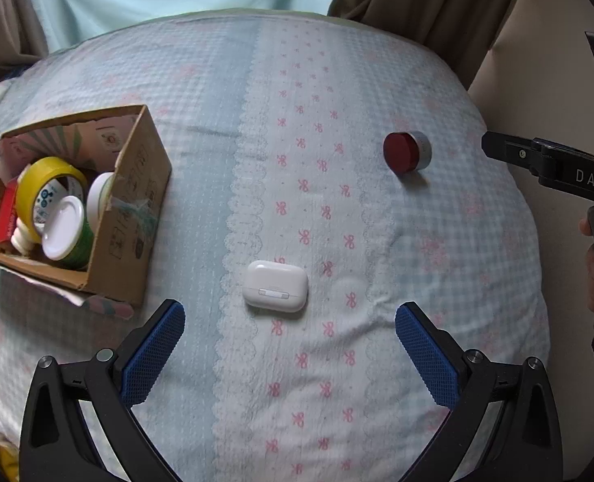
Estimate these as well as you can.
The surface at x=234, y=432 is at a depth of 17.4cm.
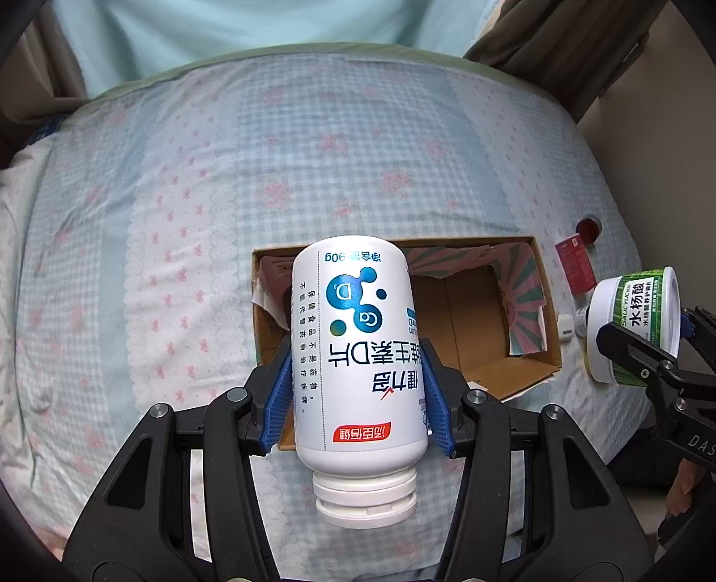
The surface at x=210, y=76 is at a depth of 38.0cm.
